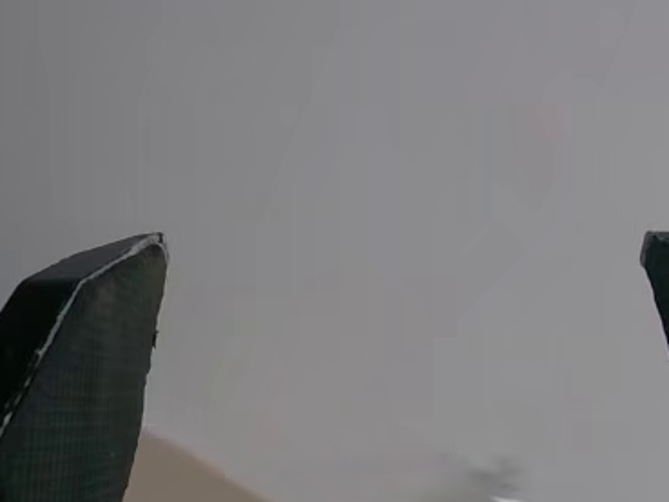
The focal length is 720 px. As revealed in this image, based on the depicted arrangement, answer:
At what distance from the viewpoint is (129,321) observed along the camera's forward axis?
0.09 metres

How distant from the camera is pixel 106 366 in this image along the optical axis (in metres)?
0.08

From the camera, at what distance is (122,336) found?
8.6 cm

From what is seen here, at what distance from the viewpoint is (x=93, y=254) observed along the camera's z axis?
88mm

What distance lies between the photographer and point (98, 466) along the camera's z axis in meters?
0.08

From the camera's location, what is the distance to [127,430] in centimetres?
8.8
